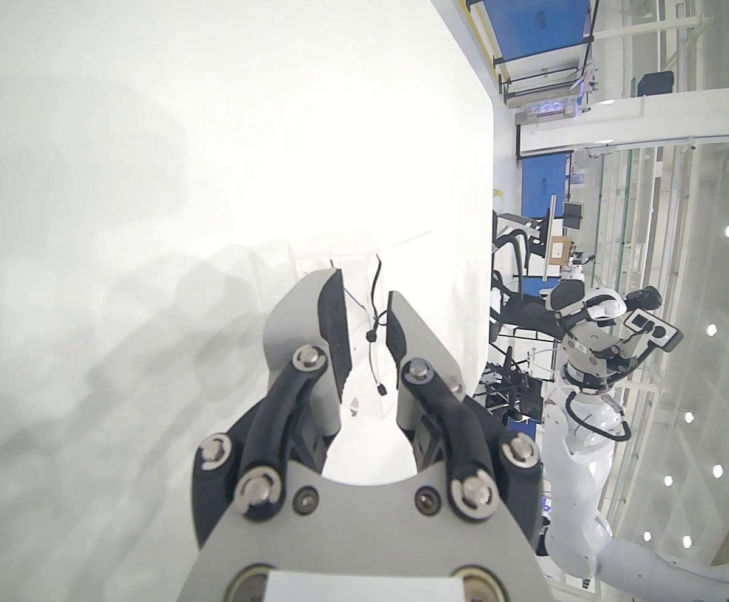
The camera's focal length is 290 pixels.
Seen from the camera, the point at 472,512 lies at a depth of 6cm.
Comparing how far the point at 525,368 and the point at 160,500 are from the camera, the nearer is the point at 160,500.
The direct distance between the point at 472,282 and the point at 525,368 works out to 367cm.
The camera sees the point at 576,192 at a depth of 456cm.
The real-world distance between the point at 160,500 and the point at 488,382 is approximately 421cm.
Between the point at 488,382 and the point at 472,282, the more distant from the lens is the point at 488,382.
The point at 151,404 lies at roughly 10cm from the camera.
